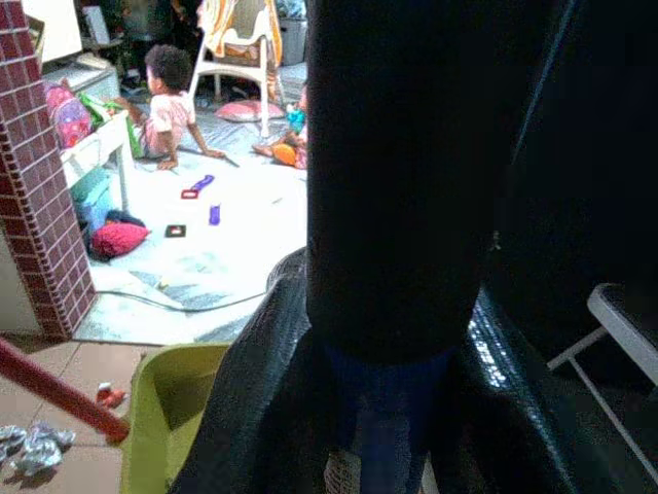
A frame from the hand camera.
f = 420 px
Q: Taking depth into account, what's the distance between the spot at pixel x=29, y=412 and the blue handle at x=375, y=444?
A: 43.1 in
Q: I want to know how far the spot at pixel x=121, y=342 is from the camera.
A: 41.7 in
Q: Which of the blue handle at x=375, y=444 and the spot at pixel x=29, y=412 is at the front, depth-wise?
A: the blue handle at x=375, y=444
Q: So how far away from us is the spot at pixel x=53, y=95 in this picture?
A: 42.4 in
Q: Guess how far the spot at pixel x=31, y=469 is from the lens.
A: 31.0 in
Q: What distance separates the spot at pixel x=30, y=115 from the camera?
A: 32.9 in
Q: Along the viewing direction, how far away is the spot at pixel x=64, y=218?
A: 38.7 in
Q: Tell me the distance from the viewpoint to the spot at pixel x=40, y=336.
A: 41.1 in
